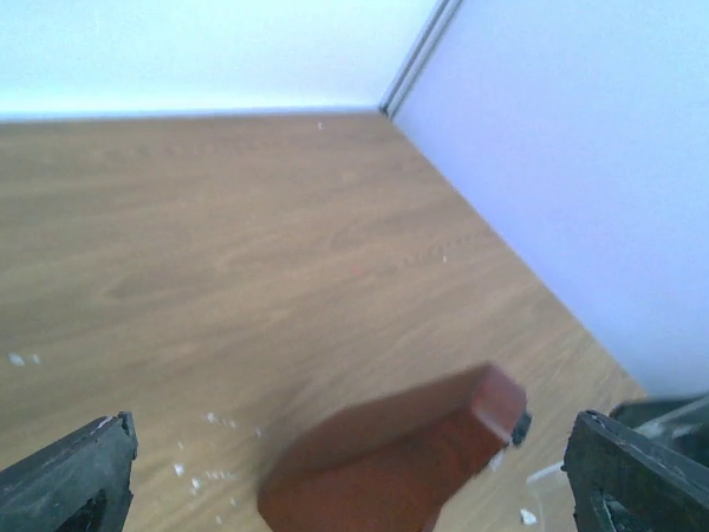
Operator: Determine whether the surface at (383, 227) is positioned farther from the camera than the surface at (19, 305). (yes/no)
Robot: Yes.
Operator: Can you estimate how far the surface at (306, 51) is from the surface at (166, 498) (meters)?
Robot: I'd say 0.587m.
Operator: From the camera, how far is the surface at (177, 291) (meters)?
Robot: Somewhere near 0.409m.
